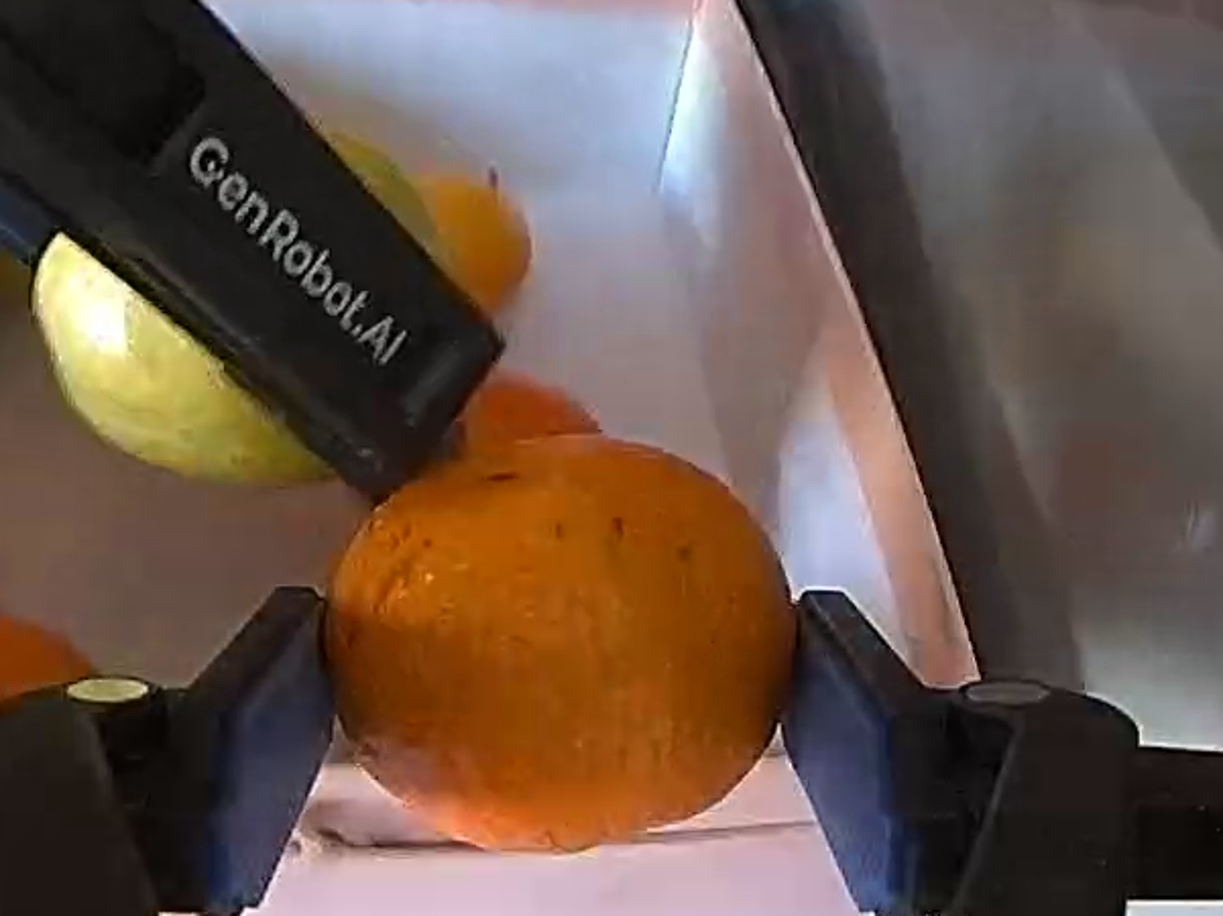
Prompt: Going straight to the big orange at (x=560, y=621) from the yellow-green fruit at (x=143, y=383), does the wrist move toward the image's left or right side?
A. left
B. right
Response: B

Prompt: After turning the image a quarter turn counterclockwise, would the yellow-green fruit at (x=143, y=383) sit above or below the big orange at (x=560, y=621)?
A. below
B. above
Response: A

